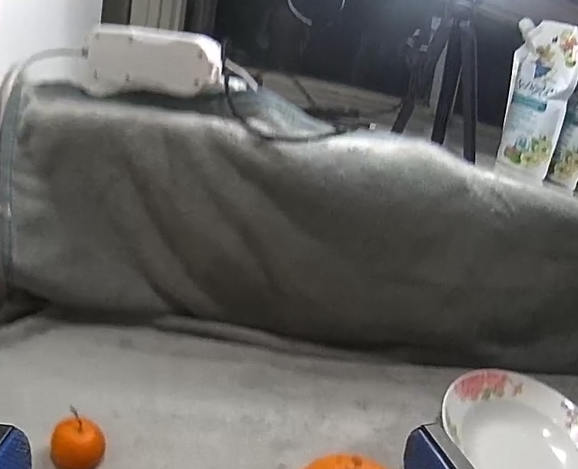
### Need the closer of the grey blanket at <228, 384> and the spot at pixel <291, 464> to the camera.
spot at pixel <291, 464>

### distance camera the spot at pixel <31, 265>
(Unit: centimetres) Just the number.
34.7

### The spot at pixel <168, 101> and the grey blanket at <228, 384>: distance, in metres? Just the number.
0.252

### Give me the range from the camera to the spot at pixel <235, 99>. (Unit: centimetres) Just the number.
38.8

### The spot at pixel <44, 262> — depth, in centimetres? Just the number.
35.8

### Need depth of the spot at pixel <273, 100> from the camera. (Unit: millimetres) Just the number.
392

